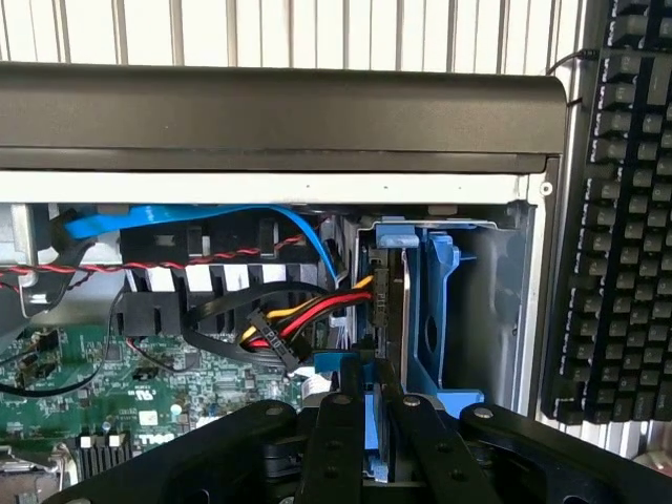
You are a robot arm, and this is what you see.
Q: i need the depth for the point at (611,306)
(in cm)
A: 31.7
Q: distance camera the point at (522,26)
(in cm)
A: 31.3
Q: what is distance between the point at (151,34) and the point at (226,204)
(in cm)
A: 22.6
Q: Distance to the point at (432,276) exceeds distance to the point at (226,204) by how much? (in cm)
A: 6.4
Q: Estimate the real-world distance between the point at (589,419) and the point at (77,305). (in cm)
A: 41.9
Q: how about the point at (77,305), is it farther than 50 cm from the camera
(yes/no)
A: No
